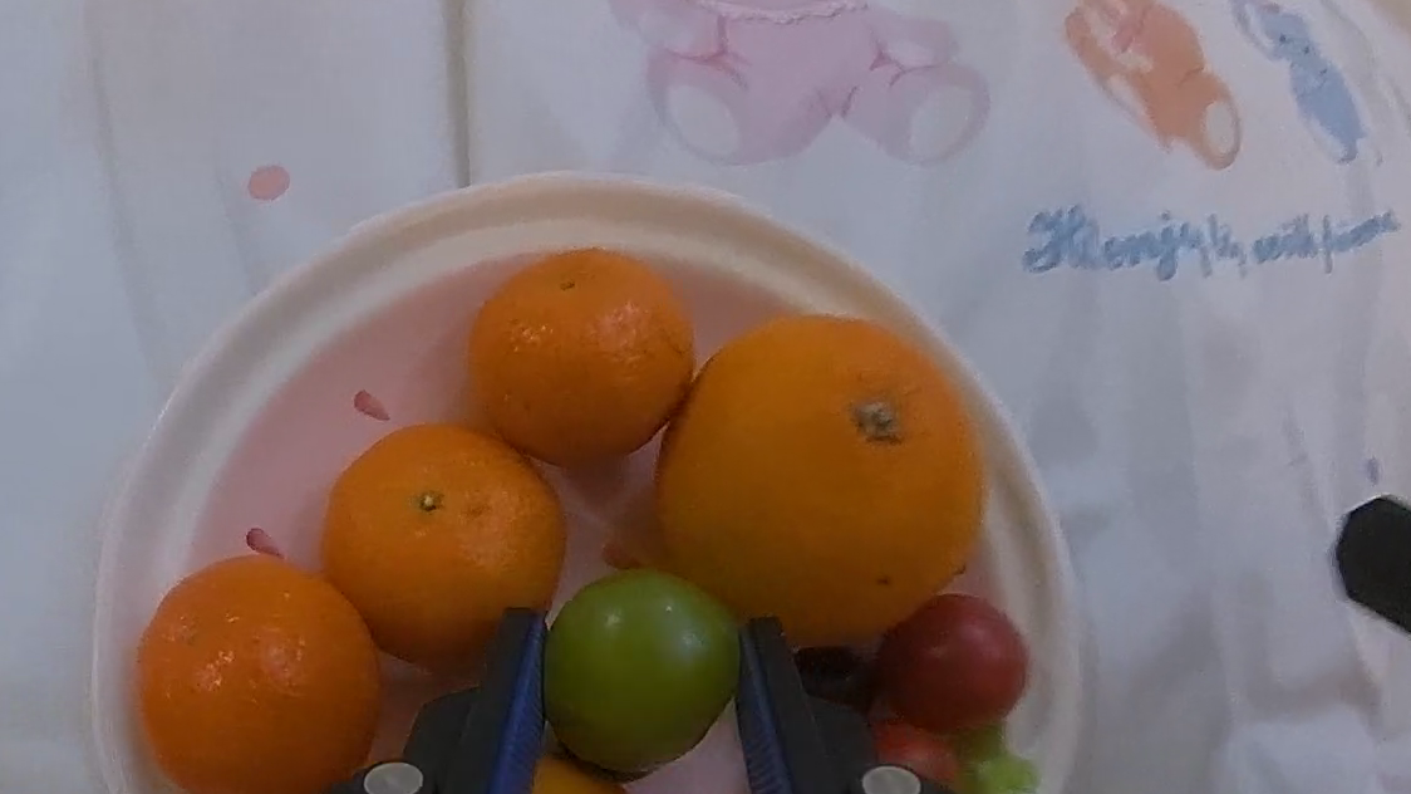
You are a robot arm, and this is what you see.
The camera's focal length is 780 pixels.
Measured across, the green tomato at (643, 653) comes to 1.1 inches.
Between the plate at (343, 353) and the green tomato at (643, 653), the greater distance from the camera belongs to the plate.
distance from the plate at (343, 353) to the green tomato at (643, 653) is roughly 3.3 inches
